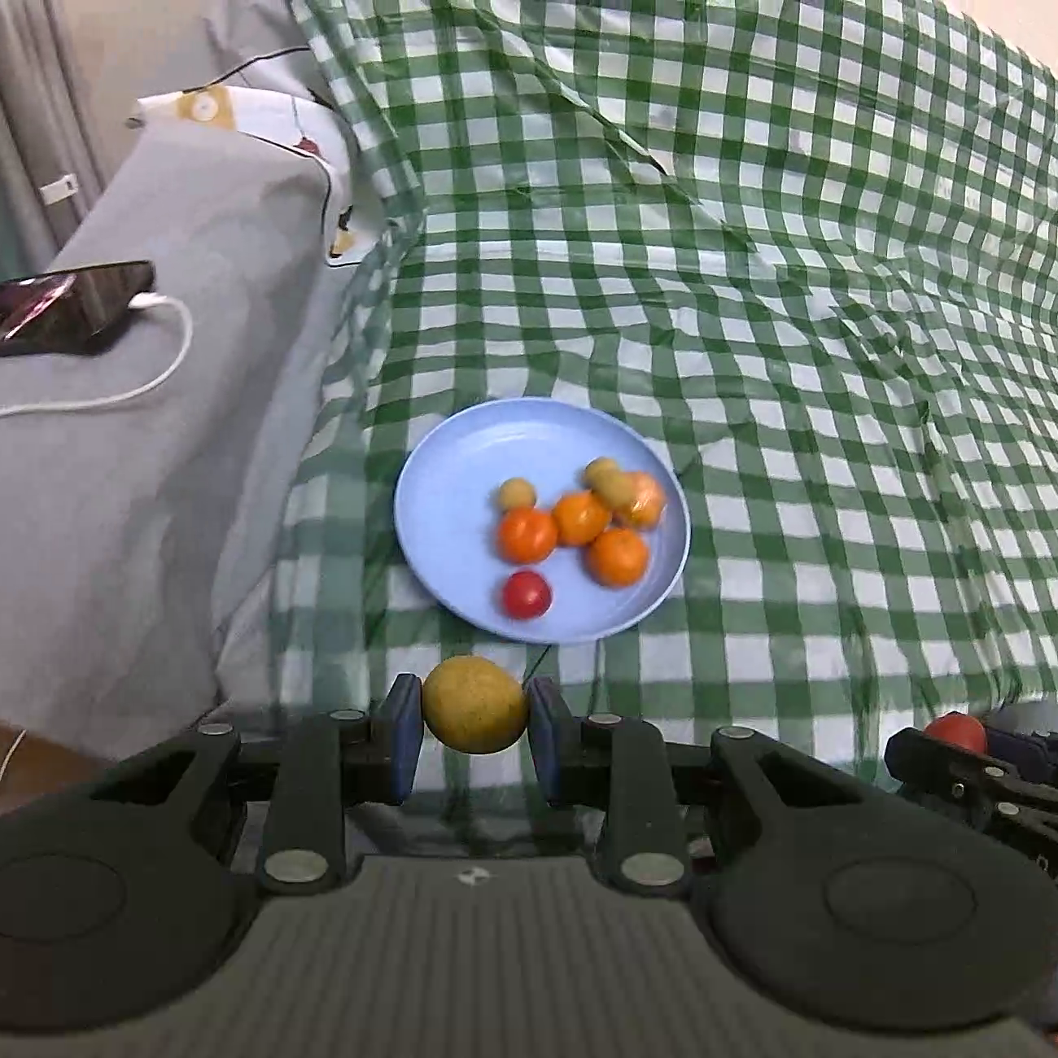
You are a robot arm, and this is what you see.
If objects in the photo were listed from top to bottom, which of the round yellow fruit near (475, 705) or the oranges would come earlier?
the oranges
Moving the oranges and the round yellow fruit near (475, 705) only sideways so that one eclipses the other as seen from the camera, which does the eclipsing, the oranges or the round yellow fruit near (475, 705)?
the round yellow fruit
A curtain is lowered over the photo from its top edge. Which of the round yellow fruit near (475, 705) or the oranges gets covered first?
the oranges
